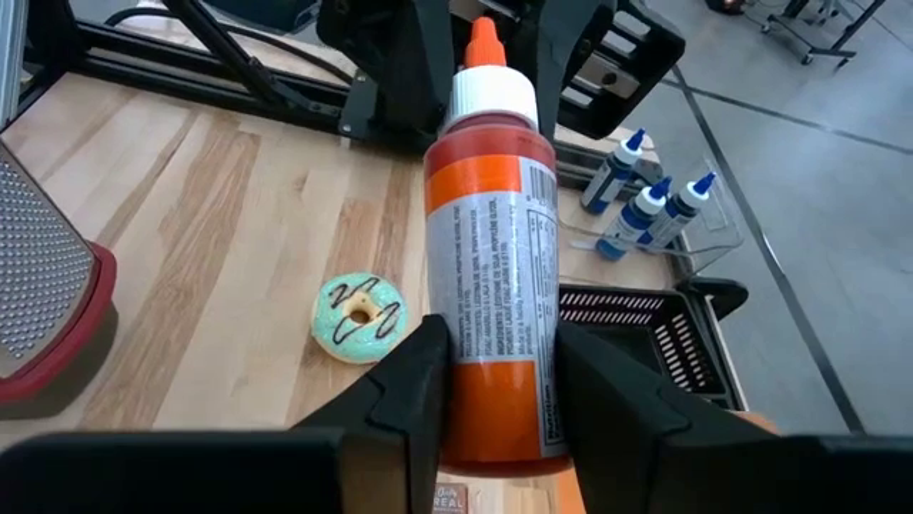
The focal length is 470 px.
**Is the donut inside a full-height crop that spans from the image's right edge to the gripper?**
no

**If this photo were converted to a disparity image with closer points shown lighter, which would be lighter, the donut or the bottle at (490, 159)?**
the bottle

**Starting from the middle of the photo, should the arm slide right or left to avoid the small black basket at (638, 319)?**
left

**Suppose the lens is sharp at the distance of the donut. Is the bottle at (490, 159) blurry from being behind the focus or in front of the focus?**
in front of the focus

